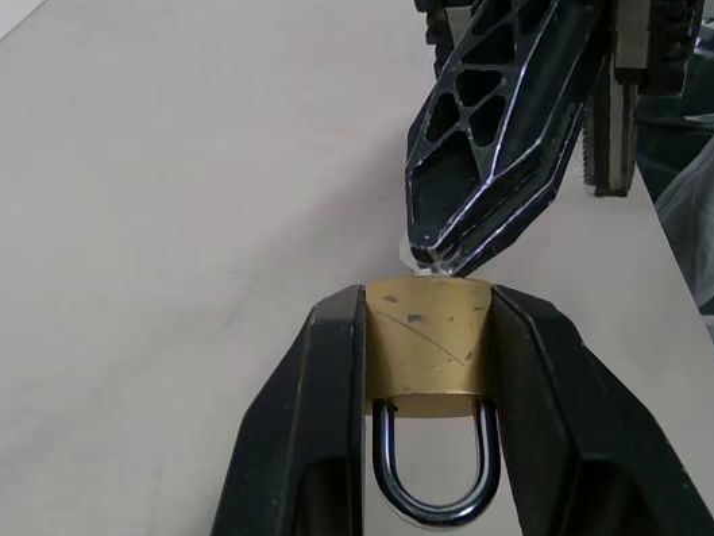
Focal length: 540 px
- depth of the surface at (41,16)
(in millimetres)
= 344
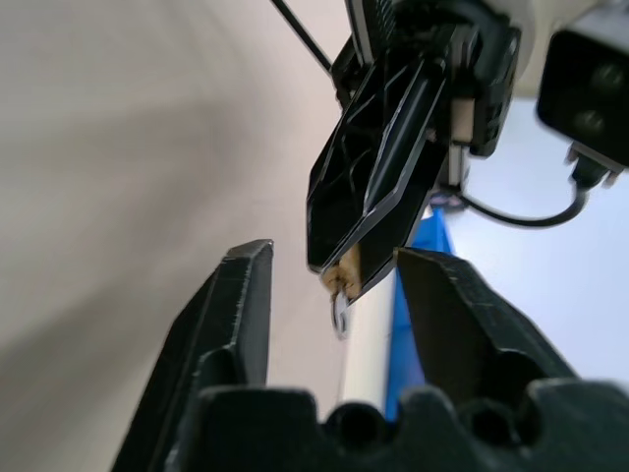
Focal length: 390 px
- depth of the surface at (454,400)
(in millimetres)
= 71
